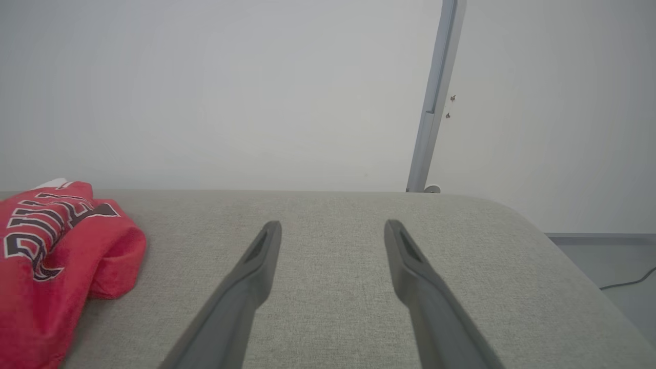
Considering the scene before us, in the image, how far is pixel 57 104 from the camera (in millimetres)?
488

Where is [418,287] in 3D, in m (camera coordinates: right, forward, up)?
(0.027, 0.075, -0.031)

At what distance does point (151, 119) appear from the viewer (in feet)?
1.68

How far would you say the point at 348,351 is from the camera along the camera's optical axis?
0.20m

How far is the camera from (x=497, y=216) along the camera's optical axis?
38.6 centimetres

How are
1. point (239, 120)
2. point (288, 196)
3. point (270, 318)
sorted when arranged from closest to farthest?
point (270, 318), point (288, 196), point (239, 120)

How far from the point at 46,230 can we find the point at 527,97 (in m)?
0.80

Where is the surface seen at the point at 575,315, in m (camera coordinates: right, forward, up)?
(0.239, 0.230, -0.126)

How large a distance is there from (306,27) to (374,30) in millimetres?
123

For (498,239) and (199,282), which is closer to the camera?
(199,282)

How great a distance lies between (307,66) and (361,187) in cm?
29.8

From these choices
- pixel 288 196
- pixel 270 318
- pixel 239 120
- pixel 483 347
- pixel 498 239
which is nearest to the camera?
pixel 483 347

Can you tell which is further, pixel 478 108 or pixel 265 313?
pixel 478 108

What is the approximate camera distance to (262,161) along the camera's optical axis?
1.874 feet

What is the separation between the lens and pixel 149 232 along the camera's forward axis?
0.32 m

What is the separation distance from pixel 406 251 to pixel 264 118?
1.609 feet

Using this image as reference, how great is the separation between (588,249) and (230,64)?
1.14 metres

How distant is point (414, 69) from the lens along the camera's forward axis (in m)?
0.49

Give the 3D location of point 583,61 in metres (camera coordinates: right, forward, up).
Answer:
(0.549, 0.508, 0.264)

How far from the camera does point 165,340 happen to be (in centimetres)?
20.2

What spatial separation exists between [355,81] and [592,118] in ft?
1.91

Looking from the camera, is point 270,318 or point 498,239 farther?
point 498,239

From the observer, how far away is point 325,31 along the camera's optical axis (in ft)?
1.48
